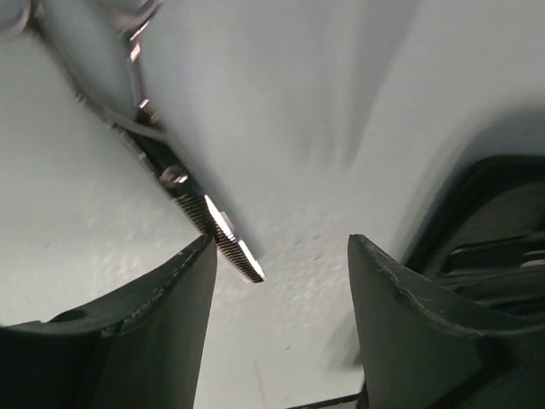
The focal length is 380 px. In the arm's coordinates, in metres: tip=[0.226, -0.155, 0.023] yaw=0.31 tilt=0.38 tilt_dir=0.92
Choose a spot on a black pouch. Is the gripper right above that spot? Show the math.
Black pouch: pixel (543, 224)
Going straight down, the gripper lands at: (269, 217)
Offset right in the picture ≈ 0.158 m
Offset up in the picture ≈ -0.040 m
Picture right, in the arm's axes = (cos(yaw), sin(yaw)) = (cos(0.31), sin(0.31)) = (0.952, 0.305)
Picture up, in the arm's axes = (-sin(yaw), cos(yaw)) = (-0.305, 0.952)
Move = offset right · picture right + offset up · picture up = 0.158 · (0.952, 0.305) + (-0.040) · (-0.305, 0.952) = (0.163, 0.010) m
New position = tip + move = (0.226, -0.155) + (0.163, 0.010) = (0.389, -0.145) m
Distance to move = √(0.163² + 0.010²) = 0.163 m
Lined up (within 0.02 m)? 0.163 ≥ 0.02, so no
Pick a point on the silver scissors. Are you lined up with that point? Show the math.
Silver scissors: pixel (140, 128)
Going straight down, the gripper lands at: (269, 217)
Offset right in the picture ≈ -0.041 m
Offset up in the picture ≈ 0.049 m
Picture right, in the arm's axes = (cos(yaw), sin(yaw)) = (cos(0.31), sin(0.31)) = (0.952, 0.305)
Picture up, in the arm's axes = (-sin(yaw), cos(yaw)) = (-0.305, 0.952)
Move = offset right · picture right + offset up · picture up = -0.041 · (0.952, 0.305) + 0.049 · (-0.305, 0.952) = (-0.054, 0.034) m
New position = tip + move = (0.226, -0.155) + (-0.054, 0.034) = (0.172, -0.121) m
Distance to move = √((-0.054)² + 0.034²) = 0.064 m
Lined up (within 0.02 m)? 0.064 ≥ 0.02, so no
